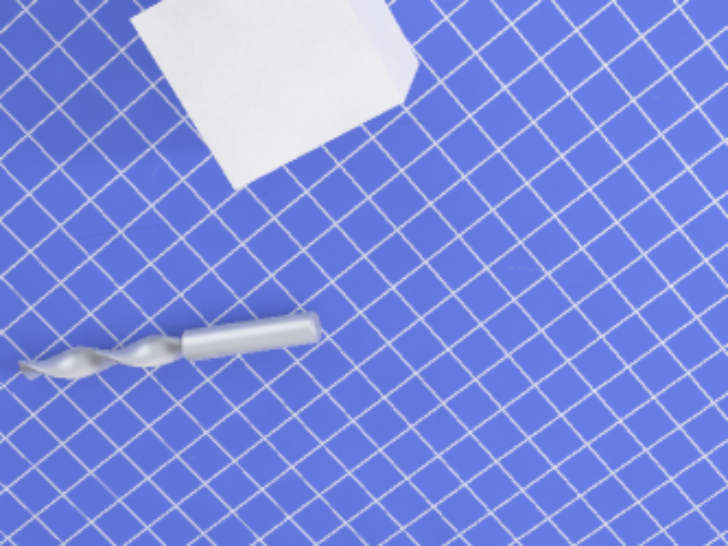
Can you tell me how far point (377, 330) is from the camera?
1.054 ft

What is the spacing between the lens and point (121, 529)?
0.351 m

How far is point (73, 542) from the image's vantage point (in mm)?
354

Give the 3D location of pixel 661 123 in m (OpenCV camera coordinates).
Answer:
(0.071, -0.036, 0.294)

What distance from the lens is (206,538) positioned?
0.349 m

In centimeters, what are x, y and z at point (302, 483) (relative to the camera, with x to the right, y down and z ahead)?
(-1.6, 5.6, 34.0)

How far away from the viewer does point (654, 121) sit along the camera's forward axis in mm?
294

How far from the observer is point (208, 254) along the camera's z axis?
319 millimetres

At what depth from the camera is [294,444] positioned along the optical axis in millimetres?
336

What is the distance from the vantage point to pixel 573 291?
0.311 meters
